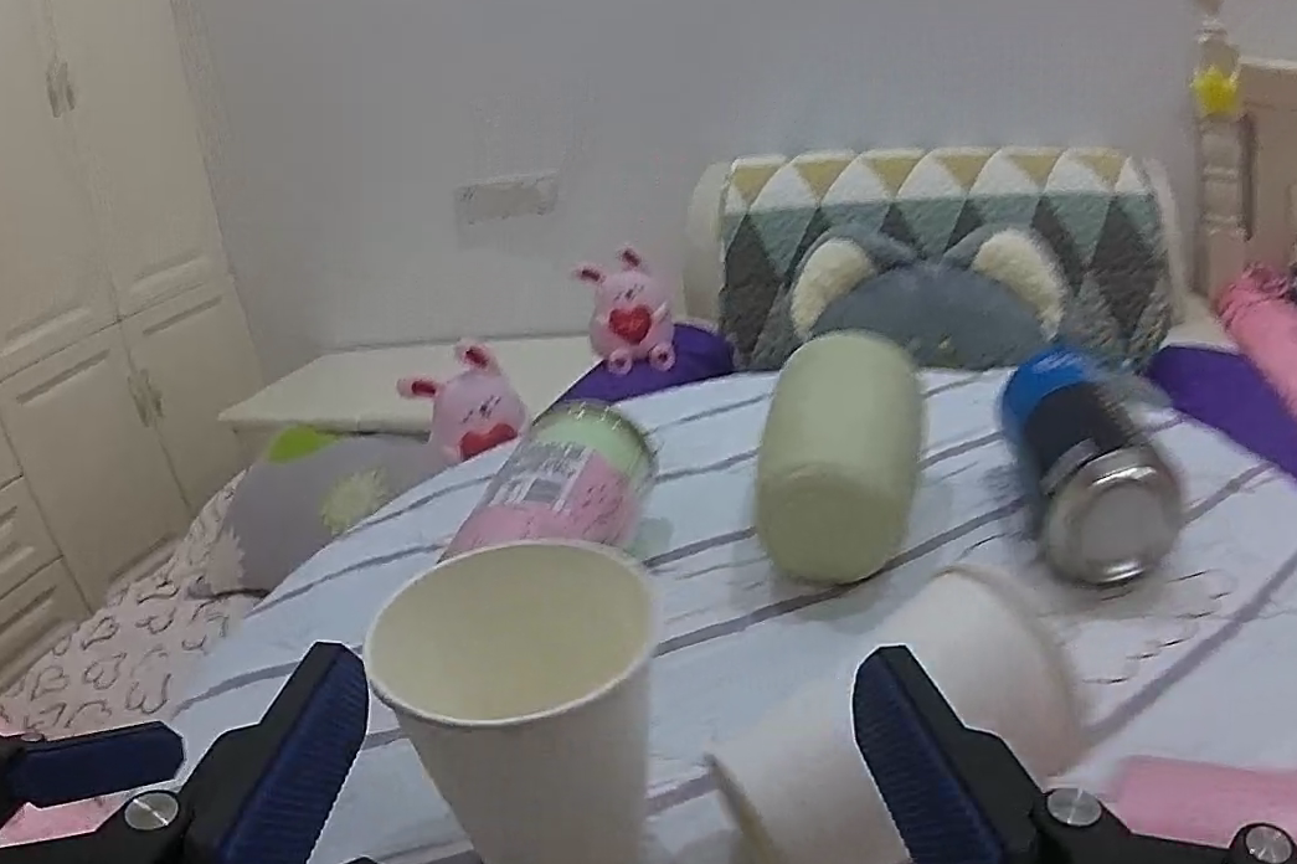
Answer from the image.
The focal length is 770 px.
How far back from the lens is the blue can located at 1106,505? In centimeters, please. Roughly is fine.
24 centimeters

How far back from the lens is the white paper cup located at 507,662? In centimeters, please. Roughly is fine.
20 centimeters

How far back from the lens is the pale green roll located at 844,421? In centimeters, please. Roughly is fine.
30 centimeters

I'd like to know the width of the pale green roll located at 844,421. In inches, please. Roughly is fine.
3 inches

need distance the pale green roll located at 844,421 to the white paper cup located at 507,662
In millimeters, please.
172 millimeters

